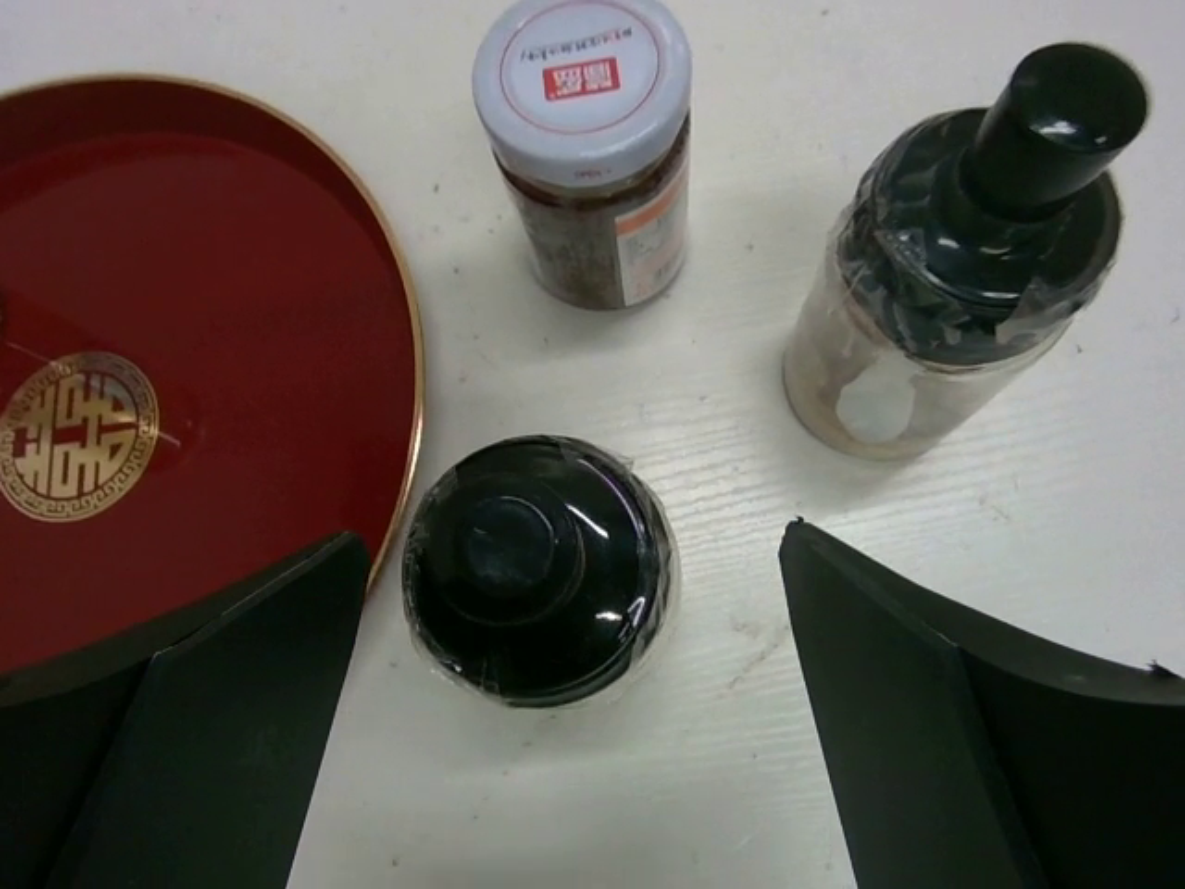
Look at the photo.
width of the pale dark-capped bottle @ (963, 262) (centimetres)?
approximately 5.8 cm
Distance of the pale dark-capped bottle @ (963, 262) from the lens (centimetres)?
approximately 15.7 cm
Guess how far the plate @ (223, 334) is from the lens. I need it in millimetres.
approximately 293 mm
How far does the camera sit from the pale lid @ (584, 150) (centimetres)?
approximately 19.4 cm
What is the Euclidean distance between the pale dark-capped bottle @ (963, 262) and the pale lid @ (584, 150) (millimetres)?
approximately 99 mm
